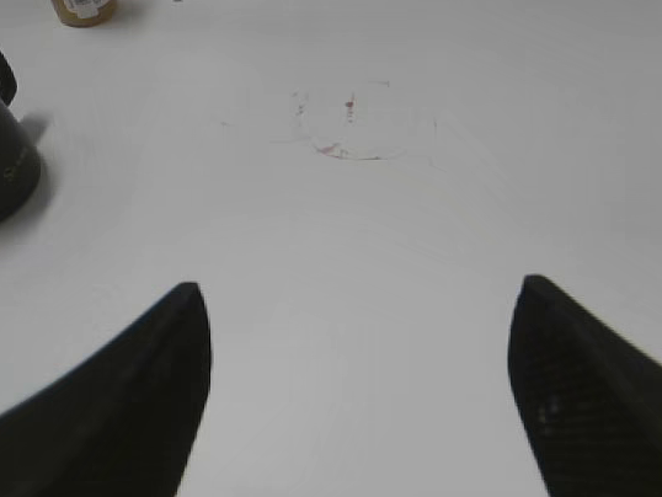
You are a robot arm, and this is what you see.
Along where the gripper points, the separation between its tips and the black mug at (5, 154) is 25.6 centimeters.
The handle at (5, 78) lies roughly 41.4 centimeters from the fingertips.
The lateral move that lines the hand up with the black mug at (5, 154) is 21.4 centimeters to the left.
